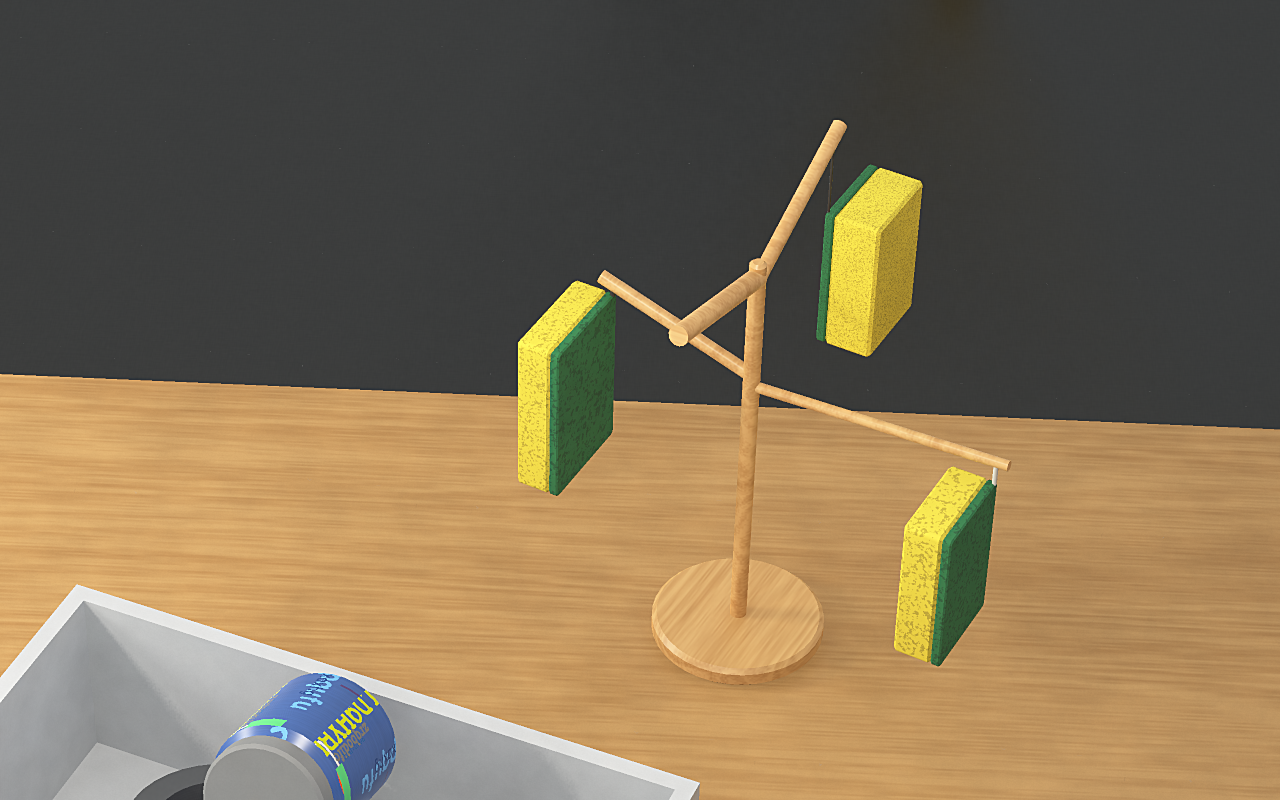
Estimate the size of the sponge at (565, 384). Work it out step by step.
Physical size ~ 12.5 cm
Edges: (563, 489), (567, 289)
Size in pixels = sqrt((567 - 563)**2 + (489 - 289)**2) = 200 px
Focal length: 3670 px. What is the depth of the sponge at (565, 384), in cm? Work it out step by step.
Depth = focal length * physical size / size in pixels = 3670 * 12.5 / 200 = 229.4 cm
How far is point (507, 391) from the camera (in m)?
3.965
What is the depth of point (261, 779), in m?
2.008
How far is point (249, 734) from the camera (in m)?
2.021
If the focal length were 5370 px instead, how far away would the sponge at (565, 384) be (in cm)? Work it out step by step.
Depth = focal length * physical size / size in pixels = 5370 * 12.5 / 200 = 335.6 cm
